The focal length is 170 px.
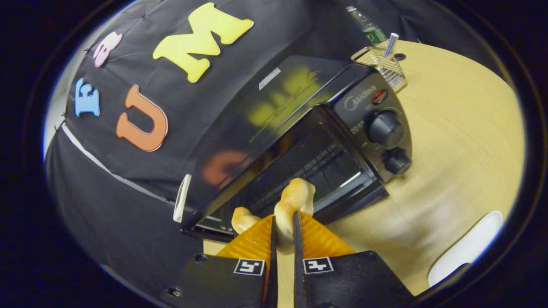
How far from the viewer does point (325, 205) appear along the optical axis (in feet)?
0.720

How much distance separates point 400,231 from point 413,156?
13.5 cm

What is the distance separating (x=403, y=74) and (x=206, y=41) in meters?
0.664

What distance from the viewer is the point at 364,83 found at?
11.0 cm

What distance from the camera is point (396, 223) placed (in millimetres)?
159

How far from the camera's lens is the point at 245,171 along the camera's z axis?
0.141m

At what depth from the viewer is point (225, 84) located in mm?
553

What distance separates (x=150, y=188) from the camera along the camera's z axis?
0.646 m

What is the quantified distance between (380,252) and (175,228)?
959 millimetres

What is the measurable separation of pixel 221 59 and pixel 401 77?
0.590m

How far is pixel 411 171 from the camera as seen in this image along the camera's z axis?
17.9cm

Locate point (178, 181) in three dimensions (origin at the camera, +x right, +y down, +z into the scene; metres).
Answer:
(-0.487, 0.160, 0.706)

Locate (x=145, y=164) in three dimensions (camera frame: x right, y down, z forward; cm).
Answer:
(-65.0, 6.3, 62.4)

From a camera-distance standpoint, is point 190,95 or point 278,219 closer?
point 278,219

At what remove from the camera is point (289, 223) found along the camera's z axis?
0.116 meters

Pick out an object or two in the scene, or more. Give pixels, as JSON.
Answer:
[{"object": "oven", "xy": [306, 134]}, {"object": "bread", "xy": [294, 202]}]

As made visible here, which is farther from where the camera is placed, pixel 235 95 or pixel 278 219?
pixel 235 95

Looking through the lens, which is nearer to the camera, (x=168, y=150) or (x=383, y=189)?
(x=383, y=189)
